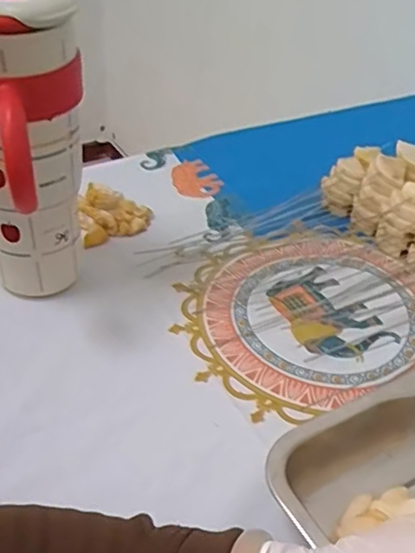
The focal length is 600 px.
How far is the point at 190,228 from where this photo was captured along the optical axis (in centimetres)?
64.0

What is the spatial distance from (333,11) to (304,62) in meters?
0.319

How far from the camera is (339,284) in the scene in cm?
60.0

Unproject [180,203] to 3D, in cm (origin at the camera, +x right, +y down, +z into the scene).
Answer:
(-2.9, -8.0, 68.0)

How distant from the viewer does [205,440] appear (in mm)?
446

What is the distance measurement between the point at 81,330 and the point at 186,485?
17.8 cm

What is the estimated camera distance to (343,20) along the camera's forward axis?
1.837 metres

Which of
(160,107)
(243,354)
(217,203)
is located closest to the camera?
(243,354)

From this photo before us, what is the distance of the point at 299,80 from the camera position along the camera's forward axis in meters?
2.178

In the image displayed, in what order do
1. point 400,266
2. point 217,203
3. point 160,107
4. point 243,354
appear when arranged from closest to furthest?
point 243,354
point 400,266
point 217,203
point 160,107

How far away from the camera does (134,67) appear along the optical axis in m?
1.912

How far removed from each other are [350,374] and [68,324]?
250 millimetres

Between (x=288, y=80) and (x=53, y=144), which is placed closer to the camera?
(x=53, y=144)

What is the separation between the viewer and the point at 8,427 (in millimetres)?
440

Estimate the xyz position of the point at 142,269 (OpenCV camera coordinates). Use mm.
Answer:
(-63, -6, 585)

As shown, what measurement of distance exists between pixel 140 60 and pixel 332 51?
1.904ft

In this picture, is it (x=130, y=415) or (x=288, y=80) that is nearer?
(x=130, y=415)

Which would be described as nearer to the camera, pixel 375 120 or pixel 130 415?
pixel 130 415

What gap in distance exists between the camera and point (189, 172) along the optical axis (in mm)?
738

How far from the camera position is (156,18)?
6.064ft

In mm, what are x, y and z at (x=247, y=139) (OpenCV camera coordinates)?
(53, -178, 810)

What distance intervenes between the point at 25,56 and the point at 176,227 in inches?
10.33

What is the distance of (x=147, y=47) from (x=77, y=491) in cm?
170.1
